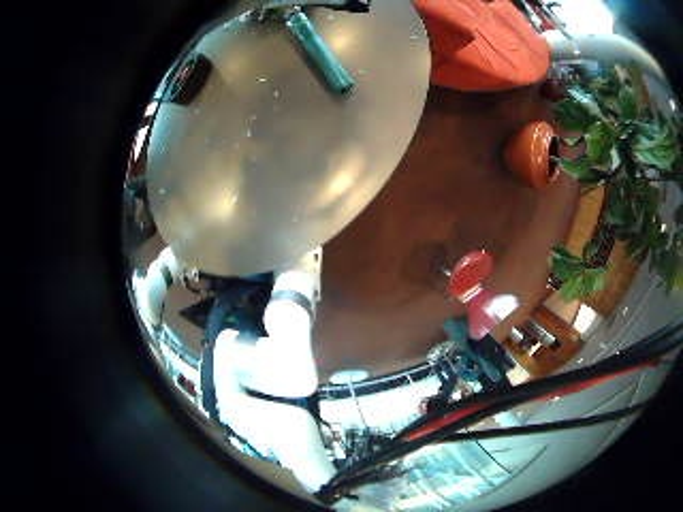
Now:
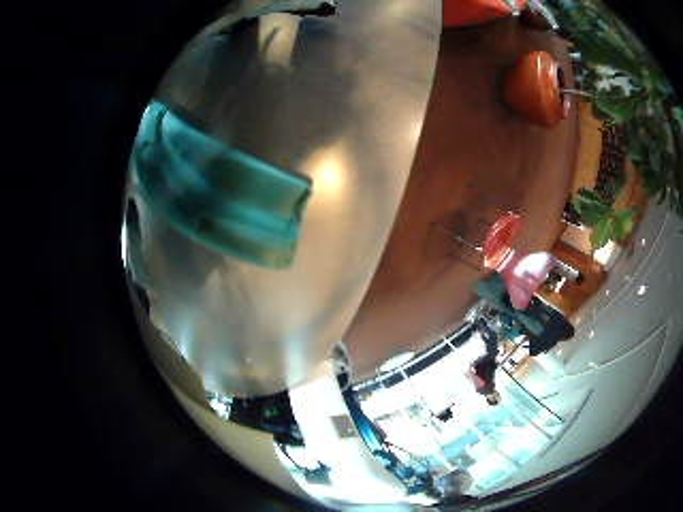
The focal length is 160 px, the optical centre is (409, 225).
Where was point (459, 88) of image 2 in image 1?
[464, 145]
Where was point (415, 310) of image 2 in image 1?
[381, 325]
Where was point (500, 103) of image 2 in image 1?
[497, 163]
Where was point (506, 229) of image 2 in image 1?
[477, 264]
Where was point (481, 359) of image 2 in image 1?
[434, 397]
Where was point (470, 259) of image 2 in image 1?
[443, 290]
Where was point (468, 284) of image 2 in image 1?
[438, 318]
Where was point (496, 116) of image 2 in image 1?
[491, 173]
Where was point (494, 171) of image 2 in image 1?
[480, 219]
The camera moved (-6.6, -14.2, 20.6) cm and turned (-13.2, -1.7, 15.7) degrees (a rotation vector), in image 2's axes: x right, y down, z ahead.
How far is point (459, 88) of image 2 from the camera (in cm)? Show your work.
Same point in image 1: (464, 145)
Lens distortion: too large to triangulate
Estimated depth ≈ 81.0 cm
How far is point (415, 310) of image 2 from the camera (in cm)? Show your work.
Same point in image 1: (381, 325)
Lens distortion: too large to triangulate
Estimated depth ≈ 157.8 cm
